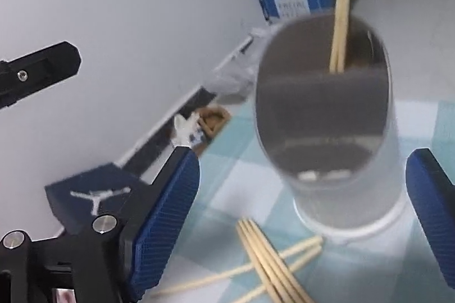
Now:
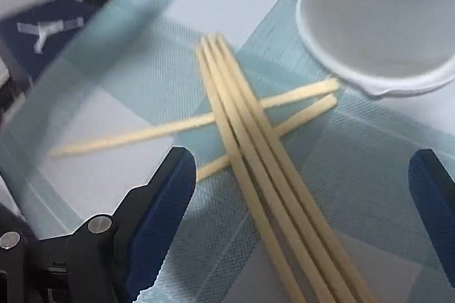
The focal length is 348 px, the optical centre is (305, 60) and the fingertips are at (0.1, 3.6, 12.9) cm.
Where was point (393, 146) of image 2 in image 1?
[358, 269]
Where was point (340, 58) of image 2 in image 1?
[322, 223]
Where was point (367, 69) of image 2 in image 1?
[339, 226]
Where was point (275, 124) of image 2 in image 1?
[288, 265]
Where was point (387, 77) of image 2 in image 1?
[351, 229]
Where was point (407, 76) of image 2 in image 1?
[363, 226]
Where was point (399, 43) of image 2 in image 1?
[352, 213]
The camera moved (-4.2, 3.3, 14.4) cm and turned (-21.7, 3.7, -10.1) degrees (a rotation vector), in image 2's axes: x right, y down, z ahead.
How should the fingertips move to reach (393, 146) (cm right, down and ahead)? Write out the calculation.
Same point in image 1: (358, 269)
Lens distortion: significant, but it mostly cancels in the depth
Corrected for the turn = (358, 269) rotated by (21.7, -3.7, 10.1) degrees = (308, 120)
Parallax in x = 308 - 393 = -85 px
Pixels from centre = 308 - 305 = 3 px
Depth = (focal length · move right - pixels from centre · move ahead) / parallax = (348 · (-4.2) - 3 · 14.4) / (-85) = (-1461.6 - 43.2) / (-85) = -1504.8 / (-85) = 17.7 cm
Right of the camera ≈ 4.7 cm
Down from the camera ≈ 4.6 cm
Offset = (right, down, depth) - fingertips = (4.7, 4.6, 17.7) - (0.1, 3.6, 12.9) = (4.6, 1.0, 4.8) cm
Between the fingers? no
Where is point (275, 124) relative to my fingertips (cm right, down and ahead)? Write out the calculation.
Same point in image 1: (288, 265)
Lens distortion: too large to triangulate
Estimated depth ≈ 18.5 cm
Right of the camera = (x - centre x) · depth / focal length = (275 - 305) · 18.5 / 348 = -1.6 cm
Down from the camera = (y - centre y) · depth / focal length = (124 - 60) · 18.5 / 348 = 3.4 cm
Offset = (right, down, depth) - fingertips = (-1.6, 3.4, 18.5) - (0.1, 3.6, 12.9) = (-1.7, -0.2, 5.6) cm
Between the fingers? no
